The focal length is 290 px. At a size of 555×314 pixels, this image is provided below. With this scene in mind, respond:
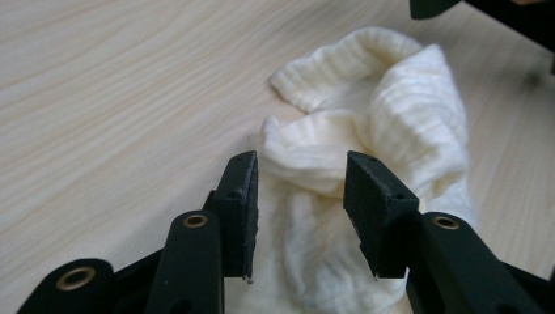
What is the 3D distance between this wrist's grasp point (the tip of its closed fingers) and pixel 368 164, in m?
0.031

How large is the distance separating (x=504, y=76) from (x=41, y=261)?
0.361m

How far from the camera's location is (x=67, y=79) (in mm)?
174

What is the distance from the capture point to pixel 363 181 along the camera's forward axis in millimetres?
87

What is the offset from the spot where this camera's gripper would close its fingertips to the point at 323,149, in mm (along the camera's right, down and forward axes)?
(13, -11, 24)

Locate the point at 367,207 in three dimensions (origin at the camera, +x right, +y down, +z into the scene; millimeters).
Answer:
(26, 15, 84)

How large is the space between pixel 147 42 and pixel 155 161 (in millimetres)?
98

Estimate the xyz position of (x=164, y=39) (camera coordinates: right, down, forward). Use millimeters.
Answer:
(-82, -85, 205)

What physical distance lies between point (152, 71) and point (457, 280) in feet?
0.646

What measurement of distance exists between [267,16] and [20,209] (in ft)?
0.699

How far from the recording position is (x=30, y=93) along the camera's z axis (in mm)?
164

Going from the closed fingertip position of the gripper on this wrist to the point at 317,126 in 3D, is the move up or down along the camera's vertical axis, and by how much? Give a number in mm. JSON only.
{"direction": "up", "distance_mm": 23}

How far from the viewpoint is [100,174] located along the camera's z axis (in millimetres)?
149

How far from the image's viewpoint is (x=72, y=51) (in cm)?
18.5

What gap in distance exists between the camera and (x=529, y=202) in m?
0.192

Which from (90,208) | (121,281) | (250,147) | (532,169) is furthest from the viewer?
(532,169)

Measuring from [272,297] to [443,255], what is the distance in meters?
0.098

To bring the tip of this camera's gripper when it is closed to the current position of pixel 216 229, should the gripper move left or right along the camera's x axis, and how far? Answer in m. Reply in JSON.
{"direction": "left", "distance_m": 0.024}

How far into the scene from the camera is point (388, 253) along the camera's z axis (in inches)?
2.97

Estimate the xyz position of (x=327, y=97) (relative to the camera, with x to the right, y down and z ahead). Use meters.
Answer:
(0.034, -0.040, 0.191)

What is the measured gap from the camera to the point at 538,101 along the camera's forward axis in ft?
0.817

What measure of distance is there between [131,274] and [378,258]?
0.061m

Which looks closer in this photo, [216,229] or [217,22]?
[216,229]

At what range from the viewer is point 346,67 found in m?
0.178

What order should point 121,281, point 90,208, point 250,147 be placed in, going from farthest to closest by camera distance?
point 250,147 > point 90,208 > point 121,281

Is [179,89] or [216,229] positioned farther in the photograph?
[179,89]

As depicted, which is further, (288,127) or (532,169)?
(532,169)
